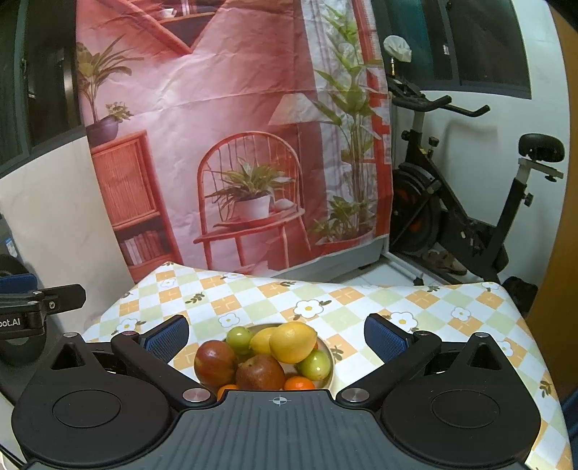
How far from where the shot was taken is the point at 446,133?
3.840 ft

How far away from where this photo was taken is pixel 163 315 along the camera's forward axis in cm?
54.5

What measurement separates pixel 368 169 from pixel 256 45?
2.405 ft

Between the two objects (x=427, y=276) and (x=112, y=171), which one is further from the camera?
(x=427, y=276)

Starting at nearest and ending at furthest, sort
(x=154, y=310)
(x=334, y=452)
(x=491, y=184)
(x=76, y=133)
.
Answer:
(x=334, y=452), (x=154, y=310), (x=76, y=133), (x=491, y=184)

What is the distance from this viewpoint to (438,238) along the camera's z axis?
120.6cm

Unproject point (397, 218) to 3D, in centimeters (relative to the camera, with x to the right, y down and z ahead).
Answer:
(66.2, -18.6, 136.0)

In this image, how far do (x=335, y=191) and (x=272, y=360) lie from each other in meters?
0.943

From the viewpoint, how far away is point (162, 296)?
61.5 centimetres

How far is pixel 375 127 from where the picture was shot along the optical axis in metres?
1.086

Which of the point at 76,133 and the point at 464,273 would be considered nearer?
the point at 76,133

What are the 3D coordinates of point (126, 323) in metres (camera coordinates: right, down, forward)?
(-0.339, 0.159, 0.530)

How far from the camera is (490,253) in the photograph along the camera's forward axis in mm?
898

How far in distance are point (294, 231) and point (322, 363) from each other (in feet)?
2.726

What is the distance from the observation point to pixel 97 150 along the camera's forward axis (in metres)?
0.706

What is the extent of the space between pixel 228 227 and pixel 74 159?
0.797m

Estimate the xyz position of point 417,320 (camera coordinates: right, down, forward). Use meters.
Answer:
(0.257, 0.122, 0.432)

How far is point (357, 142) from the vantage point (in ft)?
3.561

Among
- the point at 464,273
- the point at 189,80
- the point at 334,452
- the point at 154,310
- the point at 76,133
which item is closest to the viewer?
the point at 334,452

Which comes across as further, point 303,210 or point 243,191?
point 303,210

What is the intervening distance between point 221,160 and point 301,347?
2.501 feet

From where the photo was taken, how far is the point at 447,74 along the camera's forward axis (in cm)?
108.7

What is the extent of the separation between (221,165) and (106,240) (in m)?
0.685
